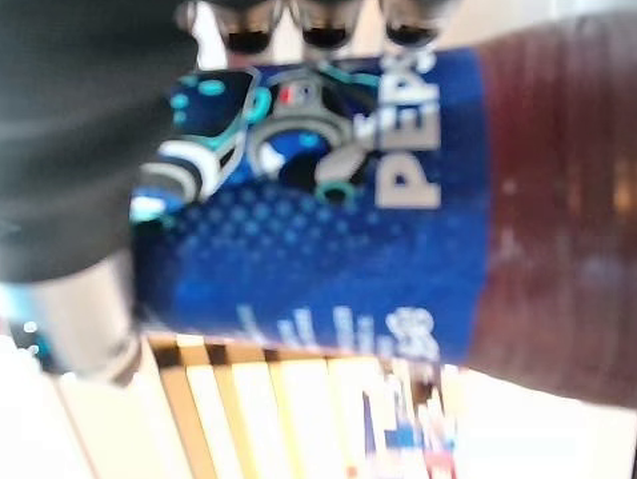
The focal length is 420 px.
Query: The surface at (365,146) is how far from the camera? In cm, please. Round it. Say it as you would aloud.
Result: Eight centimetres
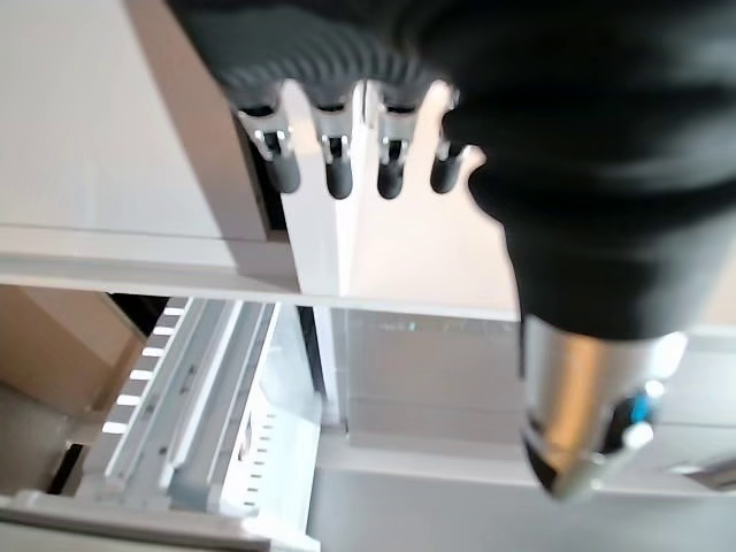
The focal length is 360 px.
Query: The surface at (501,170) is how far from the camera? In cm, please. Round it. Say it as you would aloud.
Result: Six centimetres
